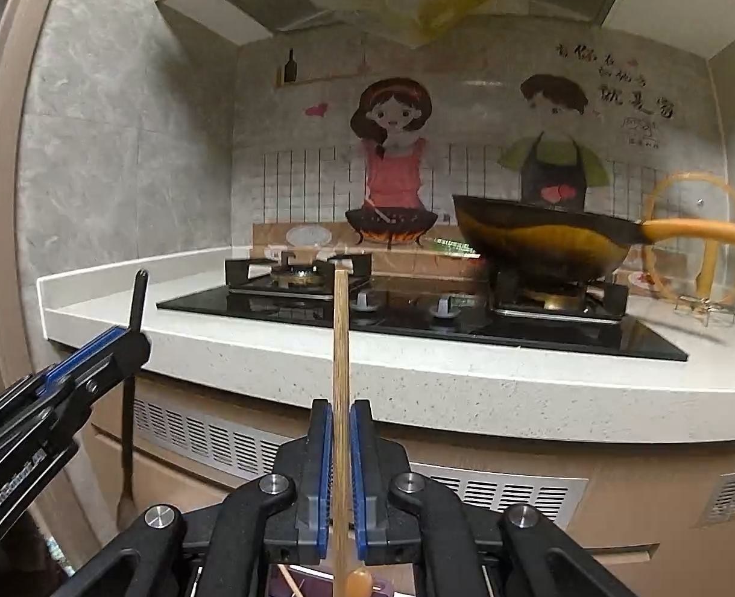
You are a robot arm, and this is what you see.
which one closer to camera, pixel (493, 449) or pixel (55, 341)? Pixel (493, 449)
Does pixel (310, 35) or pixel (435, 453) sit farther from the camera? Pixel (310, 35)
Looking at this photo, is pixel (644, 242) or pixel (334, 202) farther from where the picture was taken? Pixel (334, 202)
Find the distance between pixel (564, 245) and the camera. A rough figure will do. 422 mm
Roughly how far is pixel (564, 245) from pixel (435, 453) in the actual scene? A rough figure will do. 298 mm
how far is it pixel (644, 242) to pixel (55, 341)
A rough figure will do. 914 mm
